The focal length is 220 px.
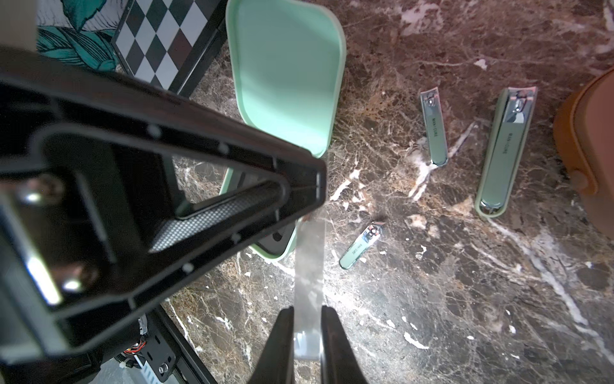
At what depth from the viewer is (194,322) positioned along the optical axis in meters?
0.317

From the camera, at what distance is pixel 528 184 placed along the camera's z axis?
0.516ft

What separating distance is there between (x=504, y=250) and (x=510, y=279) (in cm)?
2.2

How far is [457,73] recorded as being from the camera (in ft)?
0.559

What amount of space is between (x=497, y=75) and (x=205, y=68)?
0.299m

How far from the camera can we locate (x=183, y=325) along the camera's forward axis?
329 mm

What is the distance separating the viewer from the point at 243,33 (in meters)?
0.170

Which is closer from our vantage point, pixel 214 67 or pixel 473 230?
pixel 473 230

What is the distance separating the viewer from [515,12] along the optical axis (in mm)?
154

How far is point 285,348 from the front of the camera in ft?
0.229

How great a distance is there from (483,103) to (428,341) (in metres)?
0.191

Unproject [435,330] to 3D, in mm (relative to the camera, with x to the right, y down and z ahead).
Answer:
(115, 109, 189)

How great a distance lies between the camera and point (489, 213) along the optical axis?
166 mm

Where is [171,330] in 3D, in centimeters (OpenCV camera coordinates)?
(-21.1, 19.7, 34.0)

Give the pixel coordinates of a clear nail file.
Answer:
[309,265]

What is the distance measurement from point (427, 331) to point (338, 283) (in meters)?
0.085

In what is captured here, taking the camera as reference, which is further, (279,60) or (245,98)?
(245,98)

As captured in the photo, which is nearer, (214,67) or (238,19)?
(238,19)
